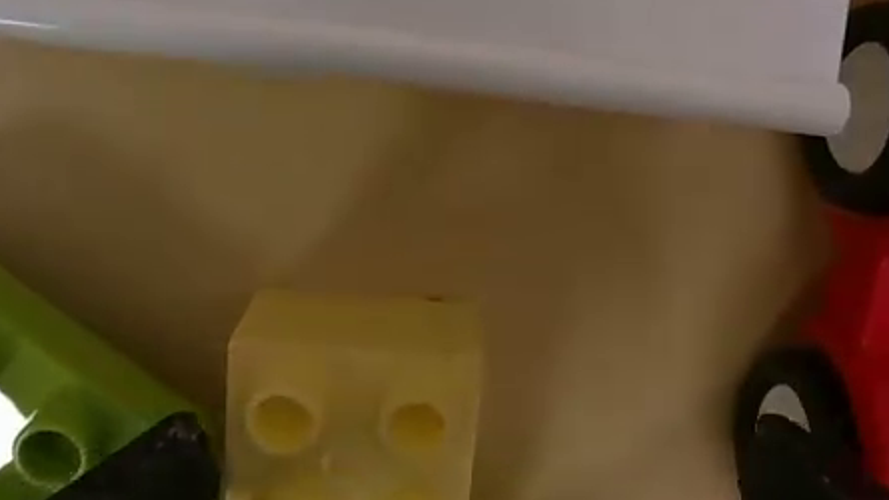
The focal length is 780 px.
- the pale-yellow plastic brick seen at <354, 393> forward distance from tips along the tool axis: 0.7 cm
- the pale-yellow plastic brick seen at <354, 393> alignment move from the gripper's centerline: left: 1.5 cm and up: 0.4 cm
